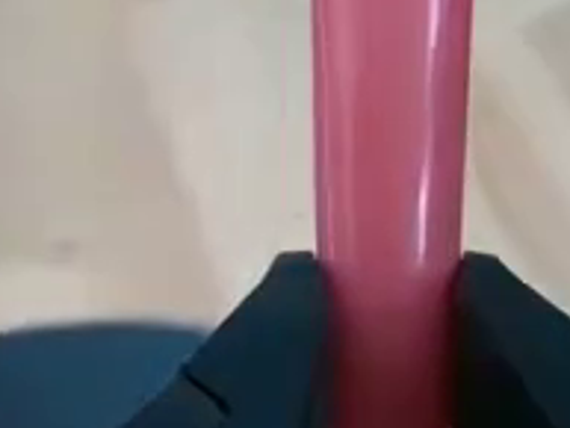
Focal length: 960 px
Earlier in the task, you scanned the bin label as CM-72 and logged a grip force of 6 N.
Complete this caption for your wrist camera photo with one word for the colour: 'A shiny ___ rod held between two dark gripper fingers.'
Pink
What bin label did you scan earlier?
CM-72
I want to know how far point (432,137) is from the camera. (in meters) No need to be exact.
0.09 m
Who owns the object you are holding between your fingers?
Can't tell from the photo
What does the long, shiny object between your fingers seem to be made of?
Smooth plastic, it seems
